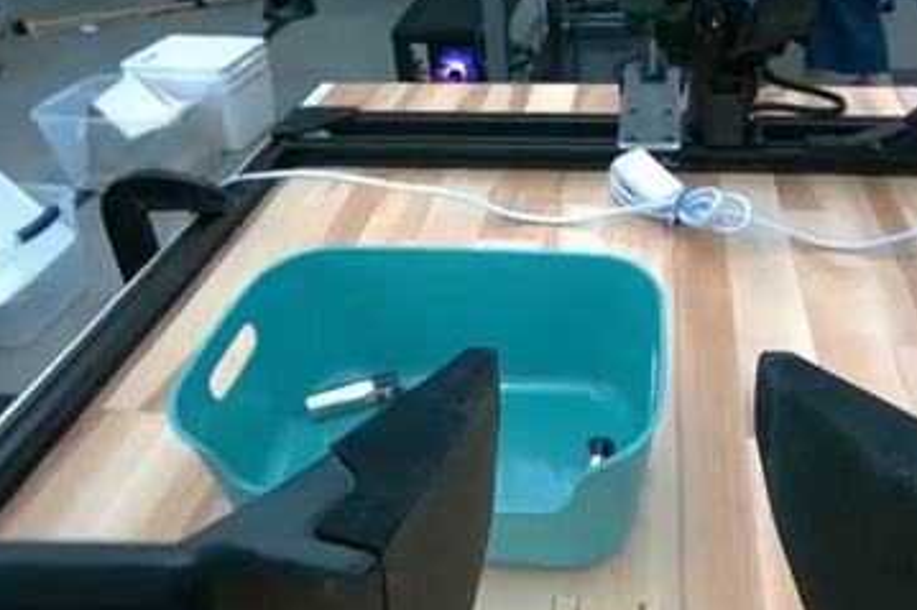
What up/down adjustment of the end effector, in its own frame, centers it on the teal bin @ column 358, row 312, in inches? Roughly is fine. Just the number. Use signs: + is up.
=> -5
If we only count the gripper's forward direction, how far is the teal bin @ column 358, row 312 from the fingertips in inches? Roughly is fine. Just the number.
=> 12
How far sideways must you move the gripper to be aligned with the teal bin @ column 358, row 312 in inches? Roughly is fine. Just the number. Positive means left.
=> 5
